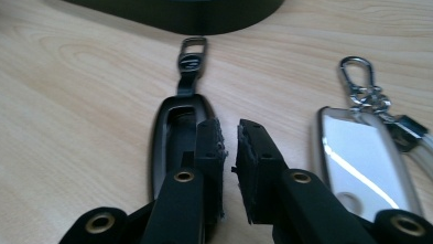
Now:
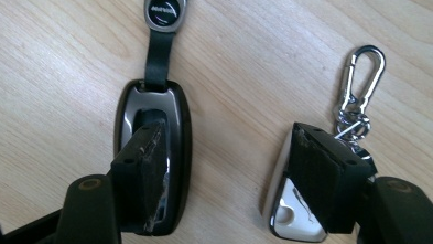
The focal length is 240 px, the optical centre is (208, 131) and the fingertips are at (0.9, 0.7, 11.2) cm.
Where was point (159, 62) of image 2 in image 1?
[187, 87]
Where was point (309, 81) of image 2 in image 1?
[314, 88]
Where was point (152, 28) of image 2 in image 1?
[182, 71]
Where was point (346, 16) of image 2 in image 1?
[321, 49]
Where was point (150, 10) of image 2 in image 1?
[180, 63]
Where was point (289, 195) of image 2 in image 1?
[341, 174]
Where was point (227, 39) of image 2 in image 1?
[238, 75]
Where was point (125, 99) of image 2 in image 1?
[160, 108]
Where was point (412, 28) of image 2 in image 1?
[379, 46]
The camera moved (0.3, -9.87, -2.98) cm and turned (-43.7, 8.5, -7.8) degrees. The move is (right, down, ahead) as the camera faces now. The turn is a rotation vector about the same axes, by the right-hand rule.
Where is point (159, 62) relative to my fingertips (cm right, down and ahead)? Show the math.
Same point in image 1: (187, 87)
Lens distortion: small
With the camera's turn undone = (187, 87) rotated by (43.7, -8.5, 7.8) degrees = (150, -218)
Disparity in y = -218 - 62 = -280 px
Pixels from centre = -218 - 131 = -349 px
Depth = (focal length × move down - pixels from centre × move ahead) / disparity = (240 × (-9.87) - (-349) × (-2.98)) / (-280) = (-2368.8 - 1040.02) / (-280) = -3408.82 / (-280) = 12.2 cm
Right of the camera = (x - centre x) × depth / focal length = (159 - 208) × 12.2 / 240 = -2.5 cm
Down from the camera = (y - centre y) × depth / focal length = (62 - 131) × 12.2 / 240 = -3.5 cm
Offset = (right, down, depth) - fingertips = (-2.5, -3.5, 12.2) - (0.9, 0.7, 11.2) = (-3.4, -4.2, 1.0) cm
Between the fingers? no
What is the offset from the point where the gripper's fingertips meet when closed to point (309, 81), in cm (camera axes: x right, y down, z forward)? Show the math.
Same point in image 1: (314, 88)
Lens distortion: small
With the camera's turn undone = (314, 88) rotated by (43.7, -8.5, 7.8) degrees = (344, -152)
Disparity in y = -152 - 81 = -233 px
Pixels from centre = -152 - 131 = -283 px
Depth = (focal length × move down - pixels from centre × move ahead) / disparity = (240 × (-9.87) - (-283) × (-2.98)) / (-233) = (-2368.8 - 843.34) / (-233) = -3212.14 / (-233) = 13.8 cm
Right of the camera = (x - centre x) × depth / focal length = (309 - 208) × 13.8 / 240 = 5.8 cm
Down from the camera = (y - centre y) × depth / focal length = (81 - 131) × 13.8 / 240 = -2.9 cm
Offset = (right, down, depth) - fingertips = (5.8, -2.9, 13.8) - (0.9, 0.7, 11.2) = (4.9, -3.6, 2.6) cm
Between the fingers? no
